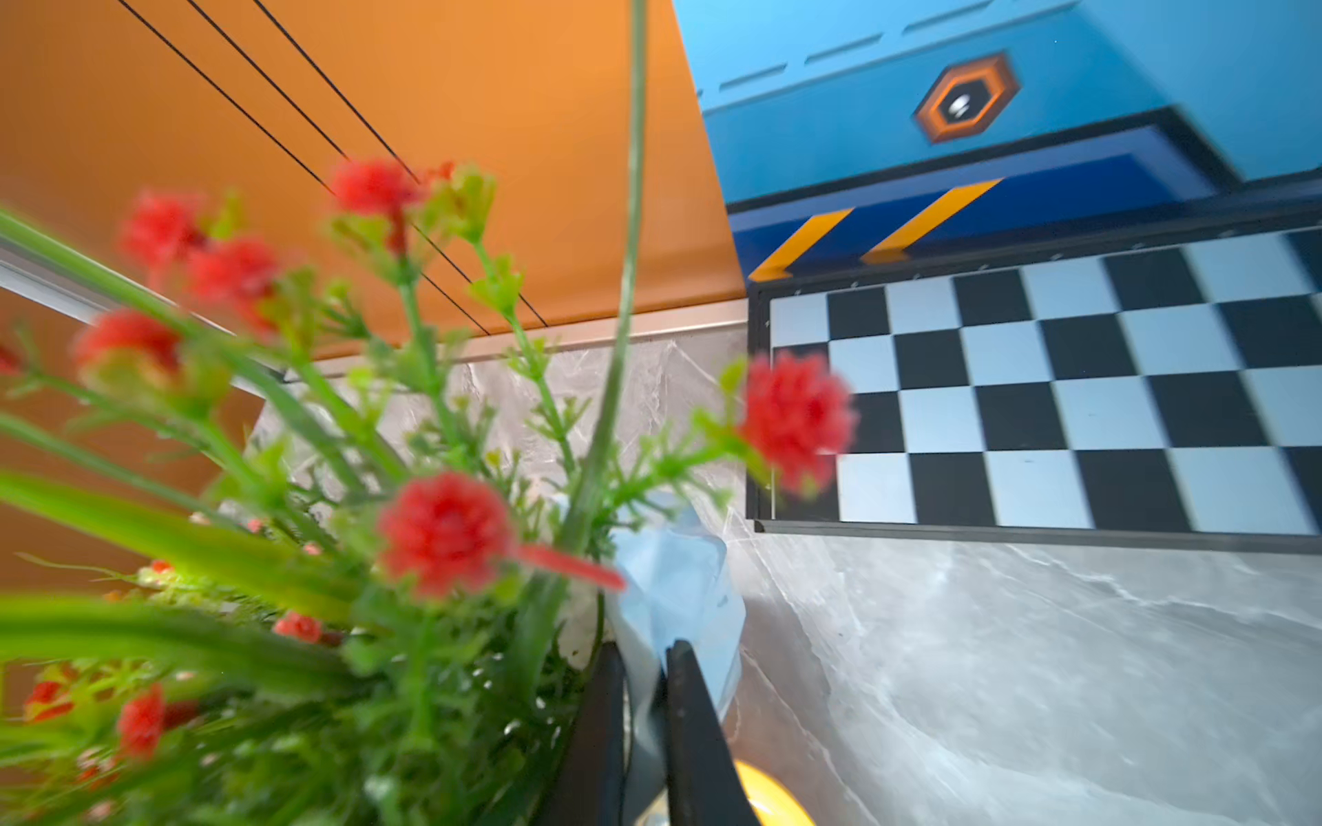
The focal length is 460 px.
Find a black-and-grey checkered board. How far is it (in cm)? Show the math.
Pixel: (1104, 391)
Opposite edges: (1045, 263), (1045, 527)
Apparent size = 527 - 263 = 264 px
Actual size ≈ 14.2 cm
Distance from the camera = focal length × actual size / apparent size = 460 × 14.2 / 264 = 24.7 cm
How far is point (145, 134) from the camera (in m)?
0.312
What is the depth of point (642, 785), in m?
0.080
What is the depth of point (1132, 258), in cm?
25.2
